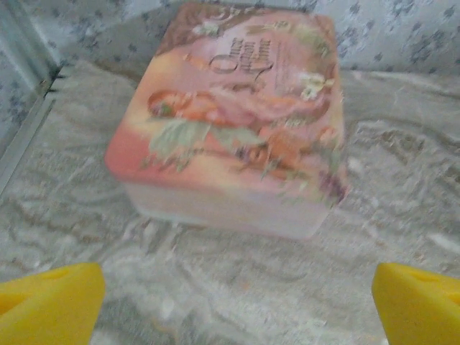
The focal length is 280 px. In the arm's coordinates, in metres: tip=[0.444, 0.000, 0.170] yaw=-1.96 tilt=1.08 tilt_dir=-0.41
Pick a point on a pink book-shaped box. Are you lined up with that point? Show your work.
Pink book-shaped box: pixel (237, 129)
Spot straight below the gripper: (233, 336)
Error right in the image ≈ 0.002 m
Error up in the image ≈ 0.132 m
Image right, in the arm's axes = (cos(yaw), sin(yaw)) = (cos(-1.96), sin(-1.96)) = (-0.379, -0.925)
Image up, in the arm's axes = (-sin(yaw), cos(yaw)) = (0.925, -0.379)
Move = error right × image right + error up × image up = 0.002 × (-0.379, -0.925) + 0.132 × (0.925, -0.379) = (0.121, -0.052) m
Goal = tip + move = (0.444, 0.000) + (0.121, -0.052) = (0.565, -0.052) m
Distance to move = √(0.121² + (-0.052)²) = 0.132 m
Lined up (within 0.02 m)? 0.132 ≥ 0.02, so no
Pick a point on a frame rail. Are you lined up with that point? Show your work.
Frame rail: pixel (21, 144)
Spot straight below the gripper: (233, 336)
Error right in the image ≈ -0.245 m
Error up in the image ≈ 0.191 m
Image right, in the arm's axes = (cos(yaw), sin(yaw)) = (cos(-1.96), sin(-1.96)) = (-0.379, -0.925)
Image up, in the arm's axes = (-sin(yaw), cos(yaw)) = (0.925, -0.379)
Move = error right × image right + error up × image up = -0.245 × (-0.379, -0.925) + 0.191 × (0.925, -0.379) = (0.270, 0.154) m
Goal = tip + move = (0.444, 0.000) + (0.270, 0.154) = (0.714, 0.154) m
Distance to move = √(0.270² + 0.154²) = 0.311 m
Lined up (within 0.02 m)? 0.311 ≥ 0.02, so no
